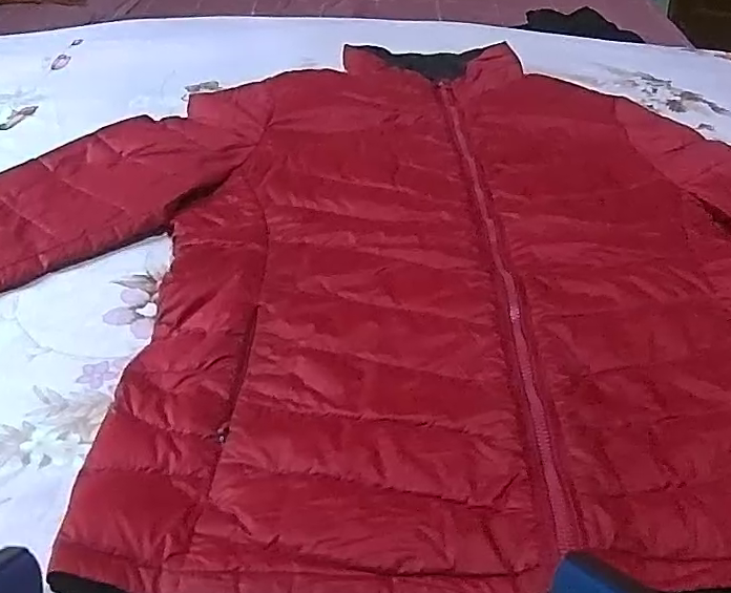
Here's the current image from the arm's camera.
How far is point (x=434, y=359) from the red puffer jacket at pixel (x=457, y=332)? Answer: Roughly 1.0 inches.
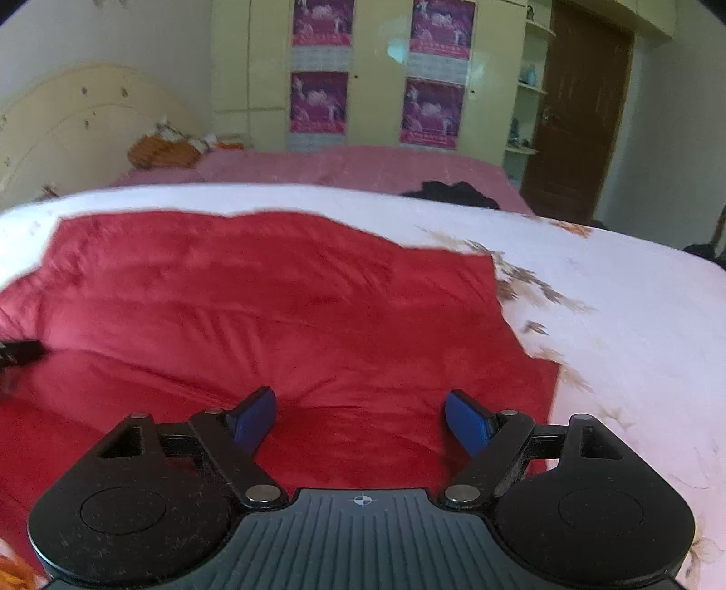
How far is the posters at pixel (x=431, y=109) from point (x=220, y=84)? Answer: Roughly 56.1 inches.
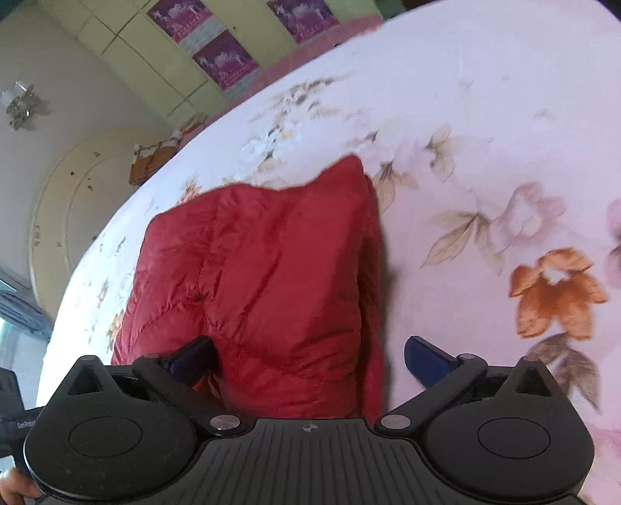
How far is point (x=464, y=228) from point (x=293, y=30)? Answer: Roughly 91.6 inches.
